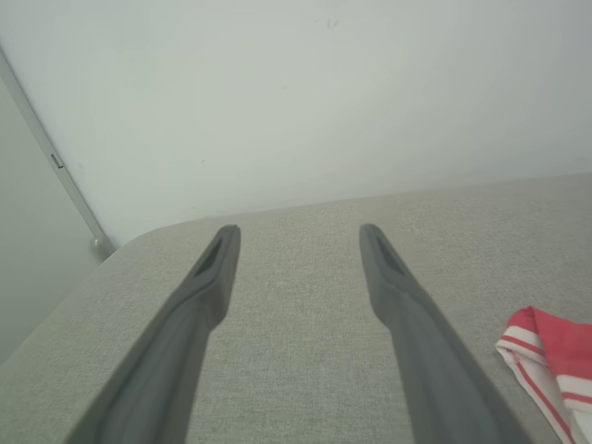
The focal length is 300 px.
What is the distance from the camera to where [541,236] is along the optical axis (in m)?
0.29

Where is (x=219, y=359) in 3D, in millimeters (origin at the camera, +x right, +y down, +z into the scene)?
(-61, 112, 251)

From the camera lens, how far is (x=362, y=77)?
552mm

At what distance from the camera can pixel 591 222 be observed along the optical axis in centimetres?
28.8

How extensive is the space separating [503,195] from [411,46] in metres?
0.32

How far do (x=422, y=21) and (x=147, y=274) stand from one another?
1.940 feet

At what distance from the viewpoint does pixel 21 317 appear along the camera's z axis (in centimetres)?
63.2

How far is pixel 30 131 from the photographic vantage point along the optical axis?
673 millimetres

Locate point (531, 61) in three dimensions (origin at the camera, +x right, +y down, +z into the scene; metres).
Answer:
(0.425, -0.289, 0.496)

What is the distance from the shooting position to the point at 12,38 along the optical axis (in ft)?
1.98

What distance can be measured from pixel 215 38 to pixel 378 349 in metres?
0.59

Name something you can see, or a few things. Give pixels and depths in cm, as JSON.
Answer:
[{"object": "wall", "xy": [319, 92], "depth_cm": 57.8}]

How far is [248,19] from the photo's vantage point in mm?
531

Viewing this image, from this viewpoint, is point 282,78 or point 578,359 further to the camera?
point 282,78

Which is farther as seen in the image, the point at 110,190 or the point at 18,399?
the point at 110,190

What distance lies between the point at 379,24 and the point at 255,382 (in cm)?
57.1

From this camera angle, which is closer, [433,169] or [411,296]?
[411,296]

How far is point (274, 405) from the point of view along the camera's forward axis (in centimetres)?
21.1
